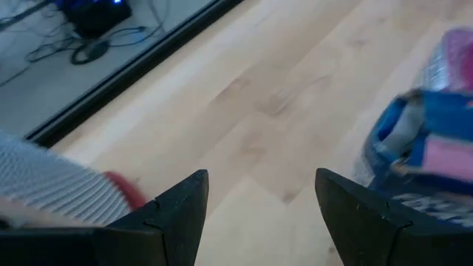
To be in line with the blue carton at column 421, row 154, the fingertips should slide 54 mm right.
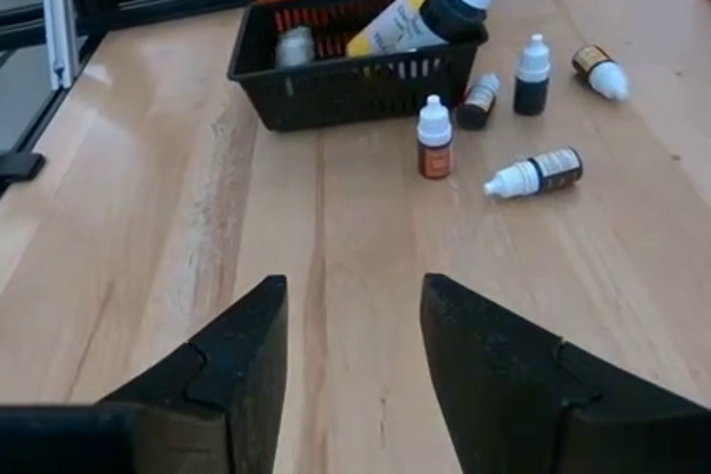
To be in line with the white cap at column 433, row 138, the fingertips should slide 61 mm right.
